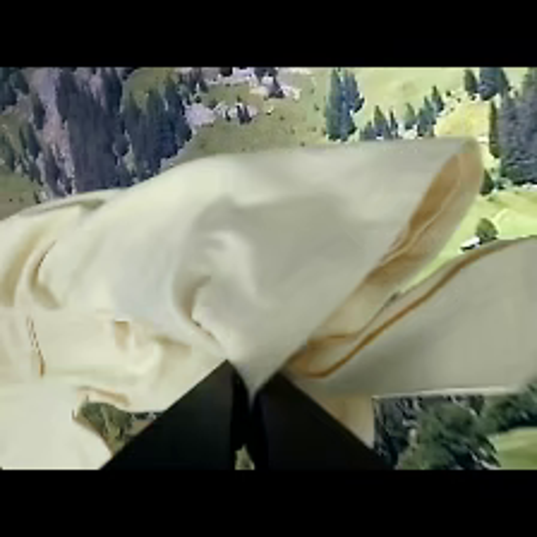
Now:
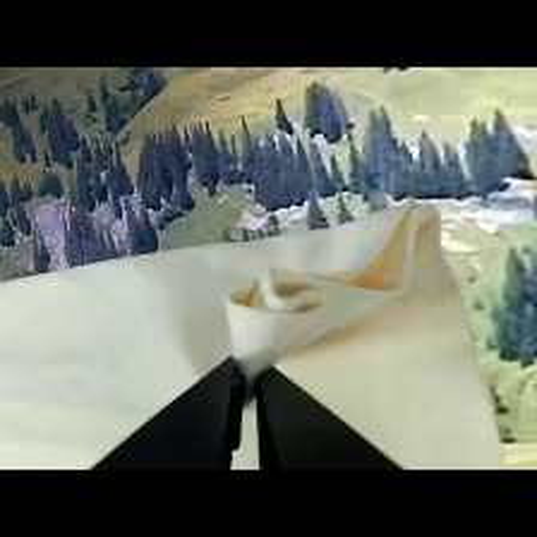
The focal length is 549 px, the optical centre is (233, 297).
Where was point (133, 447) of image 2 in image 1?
on the gripper
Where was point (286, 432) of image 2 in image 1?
on the gripper
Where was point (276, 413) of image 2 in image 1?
on the gripper
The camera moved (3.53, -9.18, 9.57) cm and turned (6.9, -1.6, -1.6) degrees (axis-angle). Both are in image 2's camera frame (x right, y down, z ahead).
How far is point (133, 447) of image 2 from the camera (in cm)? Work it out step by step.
Match in image 1: it moves with the camera, so can't triangulate
Depth ≈ 13.7 cm
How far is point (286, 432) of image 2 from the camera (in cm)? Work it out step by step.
Match in image 1: it moves with the camera, so can't triangulate
Depth ≈ 13.5 cm
